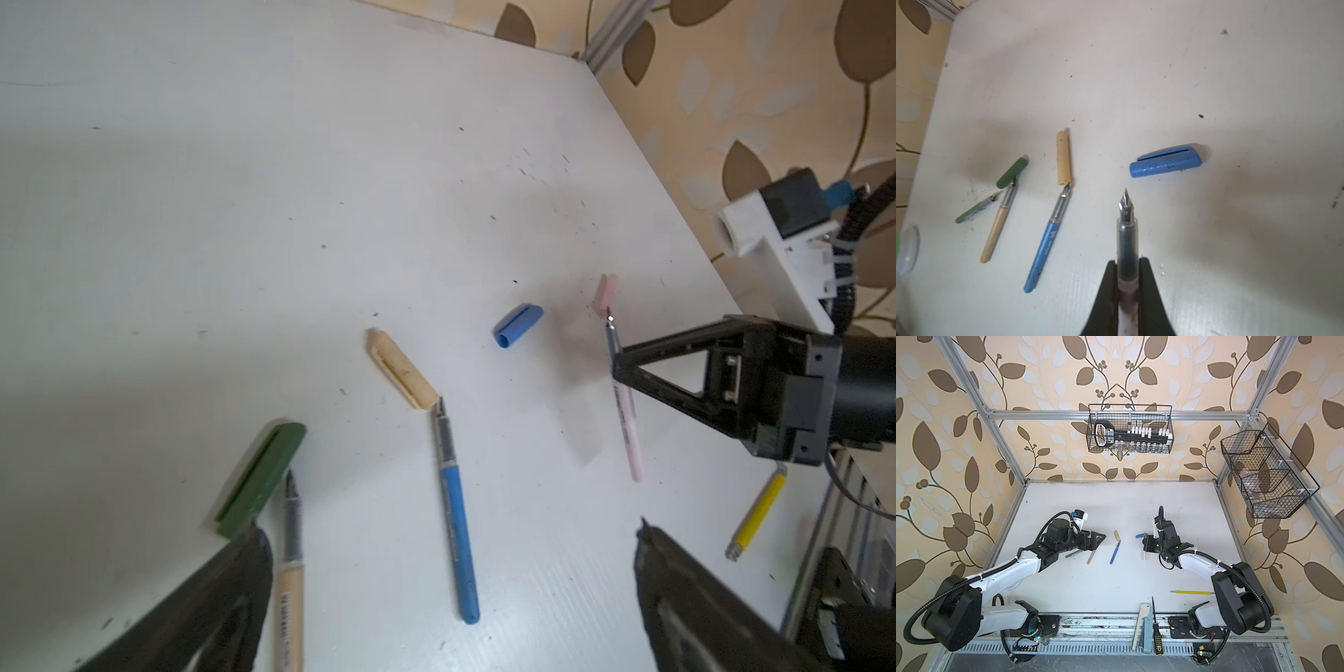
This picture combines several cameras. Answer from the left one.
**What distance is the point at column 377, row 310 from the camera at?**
About 26.8 cm

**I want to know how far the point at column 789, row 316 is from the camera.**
About 21.7 cm

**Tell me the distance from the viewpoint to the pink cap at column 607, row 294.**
About 40.2 cm

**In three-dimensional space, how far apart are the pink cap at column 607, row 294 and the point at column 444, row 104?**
About 25.9 cm

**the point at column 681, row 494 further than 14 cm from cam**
Yes

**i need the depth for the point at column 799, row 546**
About 39.8 cm

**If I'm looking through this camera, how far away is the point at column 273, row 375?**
About 22.1 cm

